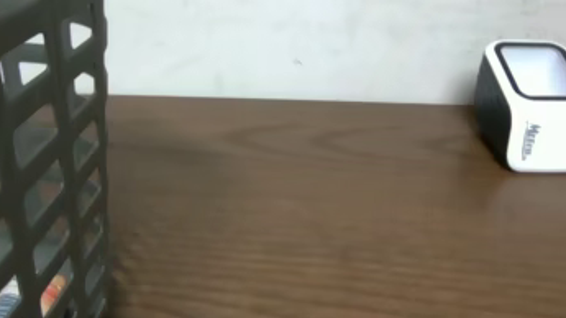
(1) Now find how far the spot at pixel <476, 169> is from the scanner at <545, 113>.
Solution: 7.3 cm
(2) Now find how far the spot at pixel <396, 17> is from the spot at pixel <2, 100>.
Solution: 48.6 cm
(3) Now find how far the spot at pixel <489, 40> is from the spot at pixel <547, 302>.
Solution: 33.2 cm
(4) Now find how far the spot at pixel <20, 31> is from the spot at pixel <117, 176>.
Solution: 31.6 cm
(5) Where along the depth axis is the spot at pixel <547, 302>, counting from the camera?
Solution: 34.4 cm
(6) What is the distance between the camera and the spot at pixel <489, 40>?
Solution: 58.7 cm
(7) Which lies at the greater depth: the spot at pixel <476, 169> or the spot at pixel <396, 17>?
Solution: the spot at pixel <396, 17>
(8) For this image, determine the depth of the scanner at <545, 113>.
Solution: 46.5 cm
